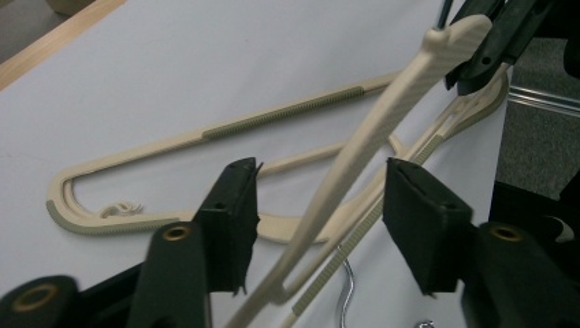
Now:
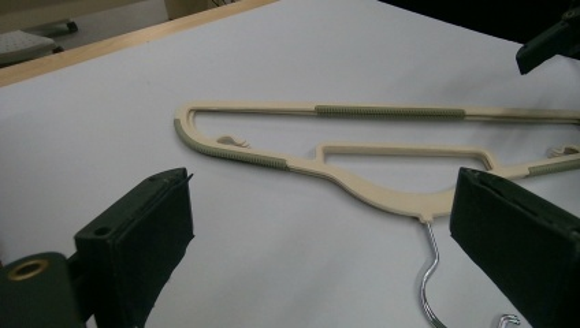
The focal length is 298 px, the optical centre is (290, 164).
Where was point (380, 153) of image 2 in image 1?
[282, 170]
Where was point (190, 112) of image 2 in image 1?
[66, 184]
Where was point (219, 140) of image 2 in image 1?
[104, 213]
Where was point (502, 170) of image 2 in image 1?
[405, 151]
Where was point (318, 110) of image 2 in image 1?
[207, 136]
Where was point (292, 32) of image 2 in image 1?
[166, 30]
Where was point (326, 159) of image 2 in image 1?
hidden
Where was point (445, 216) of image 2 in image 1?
[355, 227]
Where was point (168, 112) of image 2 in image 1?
[41, 191]
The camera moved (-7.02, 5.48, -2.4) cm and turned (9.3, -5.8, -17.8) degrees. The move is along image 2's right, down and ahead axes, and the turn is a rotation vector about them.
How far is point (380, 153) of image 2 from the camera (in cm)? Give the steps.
Same point in image 1: (282, 170)
Lens distortion: small
Corrected for the turn = (282, 170) rotated by (-9.3, 5.8, 17.8) degrees = (303, 220)
Shift in x = 303 - 380 = -77 px
Pixels from centre = 303 - 290 = 13 px
Depth = (focal length × move right - pixels from centre × move ahead) / shift = (298 × (-7.02) - 13 × (-2.4)) / (-77) = (-2091.96 - (-31.2)) / (-77) = -2060.76 / (-77) = 26.8 cm
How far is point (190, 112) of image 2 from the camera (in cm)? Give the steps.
Same point in image 1: (66, 184)
Lens distortion: small
Corrected for the turn = (66, 184) rotated by (-9.3, 5.8, 17.8) degrees = (106, 168)
Shift in x = 106 - 190 = -84 px
Pixels from centre = 106 - 290 = -184 px
Depth = (focal length × move right - pixels from centre × move ahead) / shift = (298 × (-7.02) - (-184) × (-2.4)) / (-84) = (-2091.96 - 441.6) / (-84) = -2533.56 / (-84) = 30.2 cm
